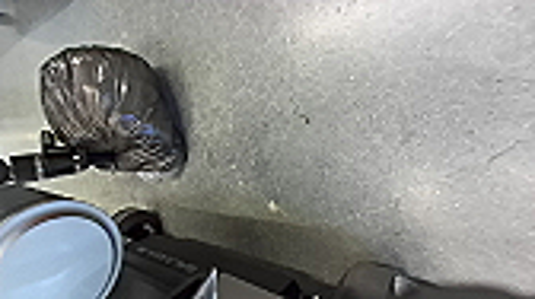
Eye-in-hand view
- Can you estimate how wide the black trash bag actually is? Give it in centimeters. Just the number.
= 25.0
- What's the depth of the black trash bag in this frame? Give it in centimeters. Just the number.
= 55.2
